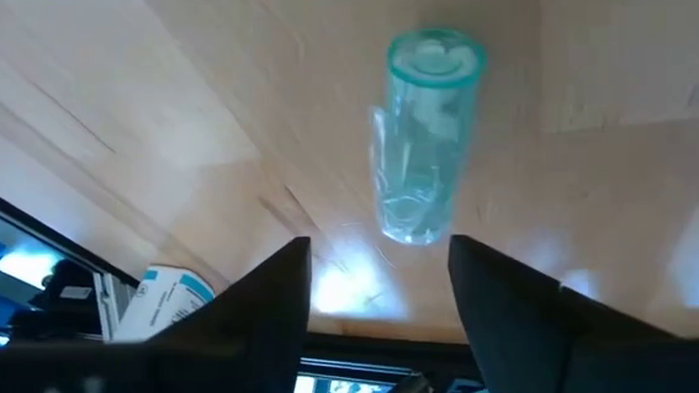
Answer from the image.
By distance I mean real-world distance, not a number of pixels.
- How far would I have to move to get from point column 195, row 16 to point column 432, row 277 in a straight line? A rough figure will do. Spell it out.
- six inches
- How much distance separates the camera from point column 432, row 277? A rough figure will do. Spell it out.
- eight inches
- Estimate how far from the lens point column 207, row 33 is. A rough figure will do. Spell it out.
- four inches
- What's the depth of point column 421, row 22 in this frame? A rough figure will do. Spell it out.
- four inches
